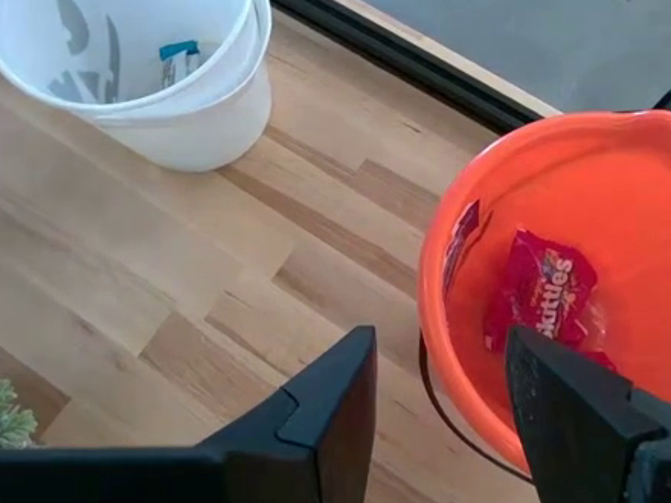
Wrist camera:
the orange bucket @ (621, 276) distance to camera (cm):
29.1
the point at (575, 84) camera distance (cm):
130.0
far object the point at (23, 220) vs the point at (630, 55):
point at (630, 55)
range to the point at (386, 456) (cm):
31.3
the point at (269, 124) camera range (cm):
38.6
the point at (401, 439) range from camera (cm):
31.4
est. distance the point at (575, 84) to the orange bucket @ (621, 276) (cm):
121.9
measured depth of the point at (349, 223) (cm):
35.8
